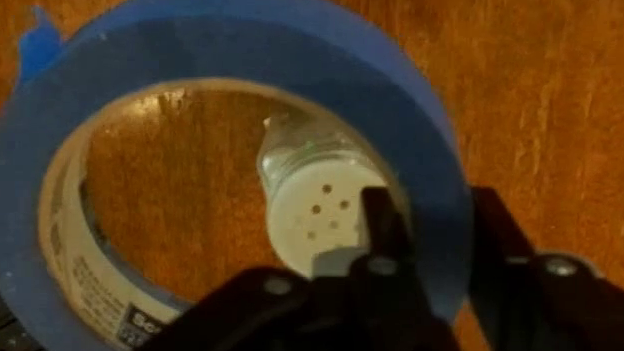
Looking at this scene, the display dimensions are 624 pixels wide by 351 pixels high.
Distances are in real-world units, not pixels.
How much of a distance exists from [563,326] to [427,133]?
47mm

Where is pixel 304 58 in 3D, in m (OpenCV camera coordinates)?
(-0.001, -0.021, 0.133)

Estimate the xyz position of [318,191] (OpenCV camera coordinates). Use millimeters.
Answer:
(2, 5, 213)

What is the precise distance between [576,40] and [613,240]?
0.095 meters

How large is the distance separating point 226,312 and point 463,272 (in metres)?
0.062

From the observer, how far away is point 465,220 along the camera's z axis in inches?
5.88

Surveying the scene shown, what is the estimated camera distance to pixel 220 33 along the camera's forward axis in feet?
0.428

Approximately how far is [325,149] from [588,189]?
161 millimetres

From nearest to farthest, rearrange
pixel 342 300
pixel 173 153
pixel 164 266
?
pixel 342 300, pixel 173 153, pixel 164 266

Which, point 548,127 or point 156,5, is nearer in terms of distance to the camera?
point 156,5

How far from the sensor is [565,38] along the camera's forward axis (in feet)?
0.988

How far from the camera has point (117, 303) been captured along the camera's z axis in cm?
18.3

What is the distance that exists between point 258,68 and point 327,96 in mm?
14

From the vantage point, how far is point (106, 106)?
139 mm

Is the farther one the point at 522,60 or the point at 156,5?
the point at 522,60

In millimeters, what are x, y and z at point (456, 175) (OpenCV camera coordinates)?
(28, 0, 144)

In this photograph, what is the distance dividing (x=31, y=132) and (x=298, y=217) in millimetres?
93

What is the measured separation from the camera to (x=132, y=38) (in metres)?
0.131

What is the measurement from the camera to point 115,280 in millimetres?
189

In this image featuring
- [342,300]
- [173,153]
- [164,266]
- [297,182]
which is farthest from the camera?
[164,266]

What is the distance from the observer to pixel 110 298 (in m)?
0.182

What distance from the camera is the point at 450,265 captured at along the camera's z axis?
0.506 feet
